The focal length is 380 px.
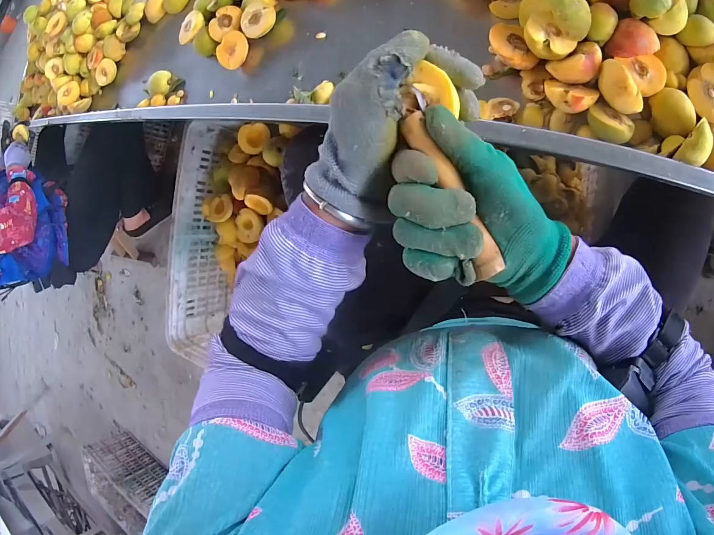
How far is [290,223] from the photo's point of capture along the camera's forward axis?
10.88 inches

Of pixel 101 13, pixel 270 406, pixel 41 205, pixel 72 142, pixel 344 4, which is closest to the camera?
pixel 270 406

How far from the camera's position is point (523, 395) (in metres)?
0.226

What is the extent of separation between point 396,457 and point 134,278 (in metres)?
1.374

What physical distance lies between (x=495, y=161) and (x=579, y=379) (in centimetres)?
15.6

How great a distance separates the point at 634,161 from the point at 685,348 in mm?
179

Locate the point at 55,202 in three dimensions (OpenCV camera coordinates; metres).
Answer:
(-0.854, -0.161, 0.803)

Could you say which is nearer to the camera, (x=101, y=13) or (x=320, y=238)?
(x=320, y=238)

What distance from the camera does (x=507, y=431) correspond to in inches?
8.03

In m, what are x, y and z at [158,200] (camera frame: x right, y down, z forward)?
(-0.671, -0.214, 1.130)

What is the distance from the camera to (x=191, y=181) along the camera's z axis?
0.770m

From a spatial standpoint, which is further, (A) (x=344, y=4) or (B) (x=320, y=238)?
(A) (x=344, y=4)

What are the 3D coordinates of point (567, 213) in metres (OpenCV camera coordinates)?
(0.336, -0.081, 0.533)

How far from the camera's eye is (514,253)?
0.227 m

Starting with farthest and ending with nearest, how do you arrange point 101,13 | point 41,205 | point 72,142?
1. point 72,142
2. point 41,205
3. point 101,13

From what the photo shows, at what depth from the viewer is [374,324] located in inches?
17.43

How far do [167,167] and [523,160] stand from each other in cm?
110.7

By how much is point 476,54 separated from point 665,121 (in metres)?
0.237

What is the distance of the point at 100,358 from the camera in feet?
4.505

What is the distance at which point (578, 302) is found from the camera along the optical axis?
0.770 ft

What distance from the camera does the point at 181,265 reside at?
2.615ft

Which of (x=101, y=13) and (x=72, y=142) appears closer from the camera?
(x=101, y=13)

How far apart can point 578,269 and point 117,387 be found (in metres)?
1.712
